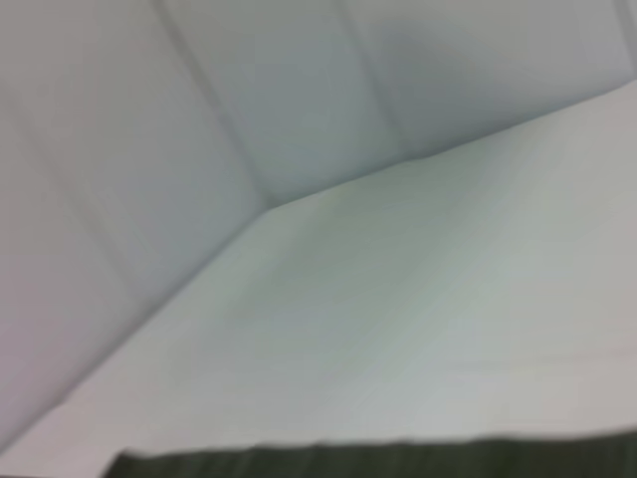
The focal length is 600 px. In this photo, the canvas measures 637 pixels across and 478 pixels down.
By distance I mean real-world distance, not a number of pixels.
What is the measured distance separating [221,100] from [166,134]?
14.2 centimetres

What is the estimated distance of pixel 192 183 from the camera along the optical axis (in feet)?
3.976

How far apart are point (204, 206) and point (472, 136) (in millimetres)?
549

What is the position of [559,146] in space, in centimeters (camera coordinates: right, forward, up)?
(30.6, 78.9, 12.3)

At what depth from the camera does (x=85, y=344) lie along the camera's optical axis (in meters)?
1.016

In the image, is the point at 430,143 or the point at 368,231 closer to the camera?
the point at 368,231

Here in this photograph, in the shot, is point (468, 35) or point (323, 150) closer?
point (468, 35)

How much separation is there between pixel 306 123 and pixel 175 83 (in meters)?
0.281

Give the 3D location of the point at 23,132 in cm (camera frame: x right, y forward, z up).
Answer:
(-48.8, 98.7, 17.6)

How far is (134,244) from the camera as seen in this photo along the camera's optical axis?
110.7cm

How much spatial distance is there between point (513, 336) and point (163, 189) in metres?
0.833

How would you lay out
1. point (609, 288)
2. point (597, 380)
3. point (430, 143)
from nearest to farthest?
point (597, 380), point (609, 288), point (430, 143)

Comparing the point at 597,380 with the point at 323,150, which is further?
the point at 323,150

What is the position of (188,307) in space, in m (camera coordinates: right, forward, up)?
(-0.231, 1.030, -0.113)

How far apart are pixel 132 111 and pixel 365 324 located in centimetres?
72.0

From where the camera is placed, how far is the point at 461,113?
3.205 ft

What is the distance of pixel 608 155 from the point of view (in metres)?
0.692

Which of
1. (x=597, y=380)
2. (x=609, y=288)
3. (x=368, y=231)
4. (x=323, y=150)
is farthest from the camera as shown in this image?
(x=323, y=150)

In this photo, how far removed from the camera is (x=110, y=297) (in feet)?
3.480

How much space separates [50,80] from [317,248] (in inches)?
21.30

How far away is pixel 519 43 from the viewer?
88.1cm

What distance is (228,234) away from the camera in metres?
1.259

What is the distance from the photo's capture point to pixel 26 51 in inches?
39.64
